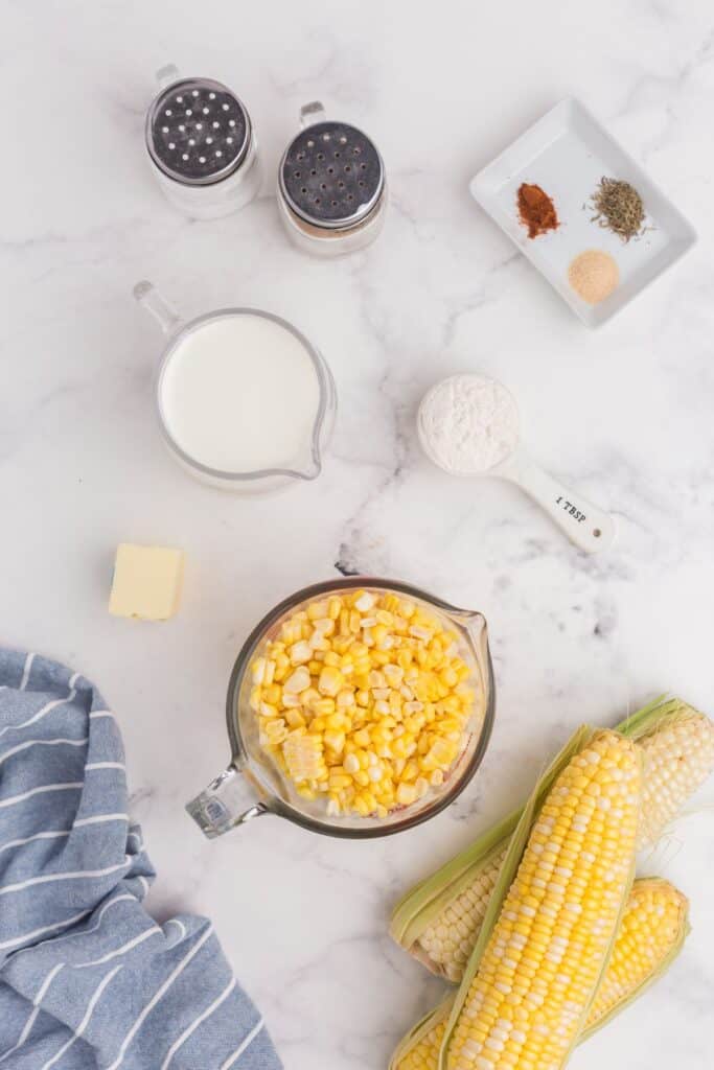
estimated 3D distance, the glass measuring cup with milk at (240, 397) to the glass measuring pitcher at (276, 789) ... 6.8 in
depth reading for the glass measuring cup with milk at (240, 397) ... 26.0 in
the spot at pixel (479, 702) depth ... 25.9 in
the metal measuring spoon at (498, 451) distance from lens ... 27.2 in
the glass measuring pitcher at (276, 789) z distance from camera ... 25.6 in
